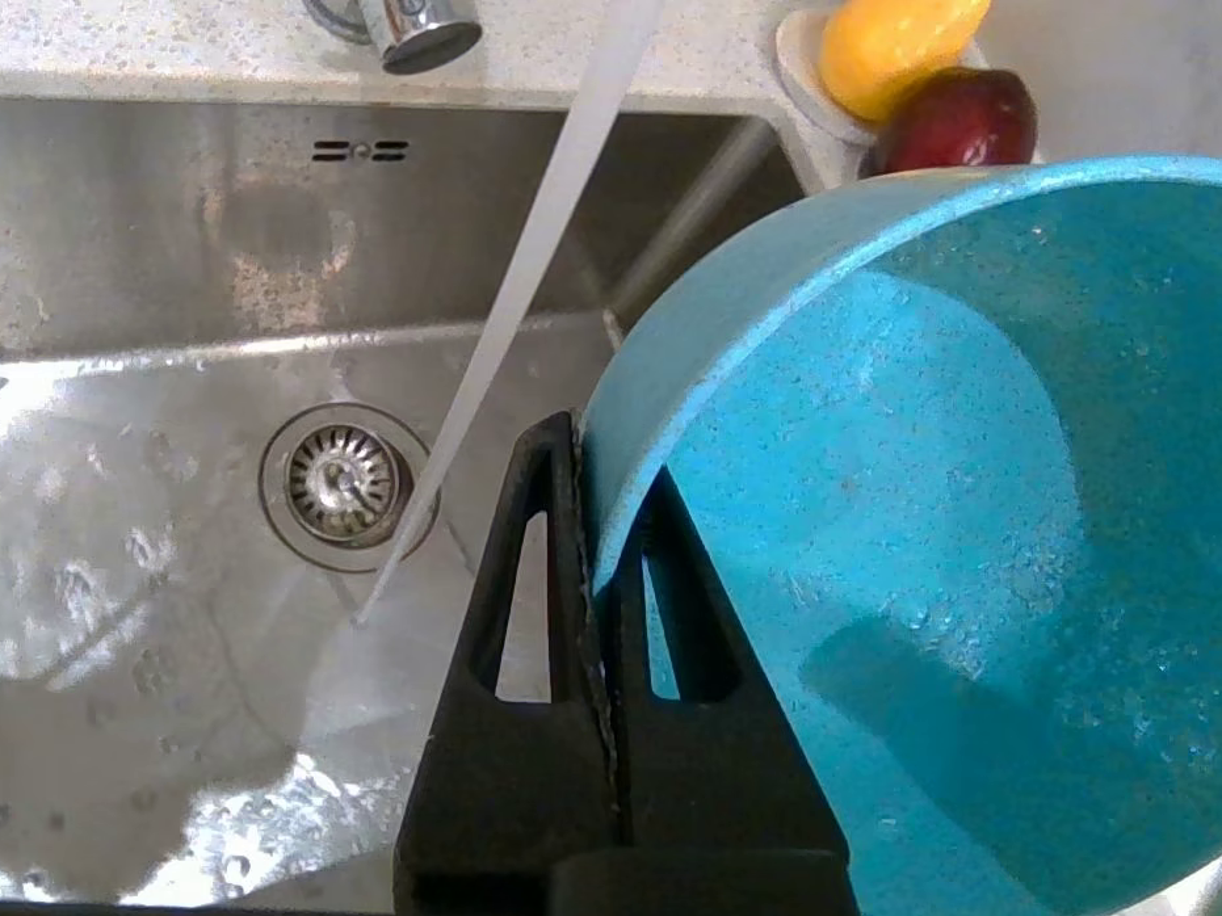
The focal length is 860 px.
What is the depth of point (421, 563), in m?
0.562
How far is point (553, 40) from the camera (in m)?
0.450
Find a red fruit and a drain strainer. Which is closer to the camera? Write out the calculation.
Red fruit: at (964, 122), depth ≈ 41.0 cm
Drain strainer: at (340, 461), depth ≈ 56.6 cm
Depths: 41.0 < 56.6
Closer to the camera: red fruit
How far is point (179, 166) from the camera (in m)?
0.395
